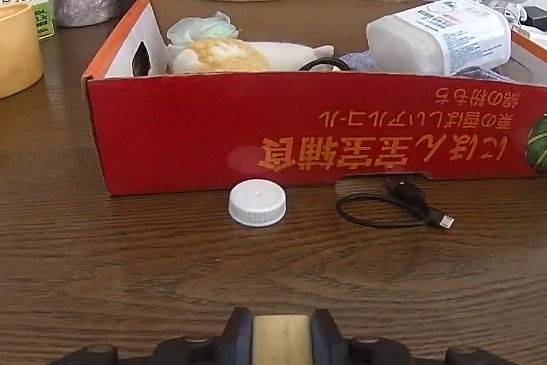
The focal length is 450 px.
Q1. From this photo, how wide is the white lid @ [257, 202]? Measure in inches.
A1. Approximately 1.1 inches

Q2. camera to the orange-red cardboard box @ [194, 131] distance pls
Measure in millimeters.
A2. Approximately 221 millimeters

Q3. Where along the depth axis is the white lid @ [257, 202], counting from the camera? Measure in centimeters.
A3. Approximately 22.8 centimeters

